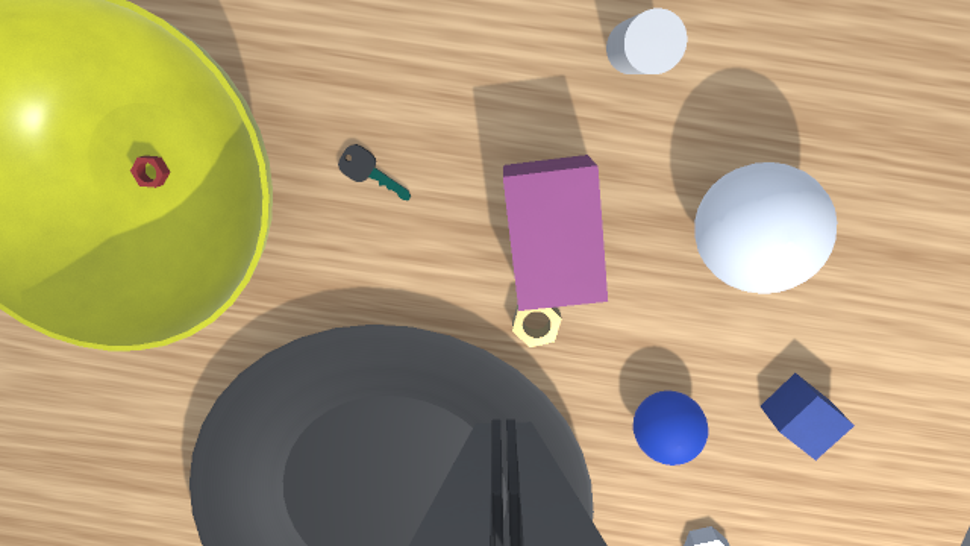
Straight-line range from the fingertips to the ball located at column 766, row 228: twenty-three centimetres.
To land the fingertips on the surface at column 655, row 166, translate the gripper nine centimetres to the right, two centimetres up and twenty-five centimetres forward.
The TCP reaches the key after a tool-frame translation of seven centimetres to the left, two centimetres up and twenty-five centimetres forward.
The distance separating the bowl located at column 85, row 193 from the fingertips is thirty-five centimetres.
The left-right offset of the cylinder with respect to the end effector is seven centimetres to the right.
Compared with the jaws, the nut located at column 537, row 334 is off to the right.
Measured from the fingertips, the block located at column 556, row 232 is twenty-one centimetres away.
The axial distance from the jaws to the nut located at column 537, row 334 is twenty-five centimetres.
